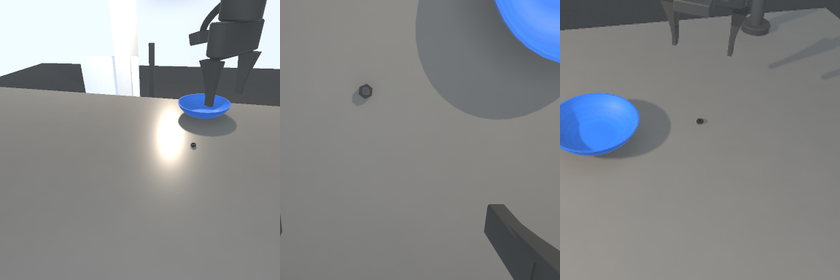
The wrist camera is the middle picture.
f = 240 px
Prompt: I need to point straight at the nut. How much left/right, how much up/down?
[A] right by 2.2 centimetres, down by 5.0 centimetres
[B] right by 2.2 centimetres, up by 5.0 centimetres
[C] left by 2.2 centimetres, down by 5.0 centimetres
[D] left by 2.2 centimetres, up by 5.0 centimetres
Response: [D]

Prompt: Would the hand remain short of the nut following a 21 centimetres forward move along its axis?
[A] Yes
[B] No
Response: [B]

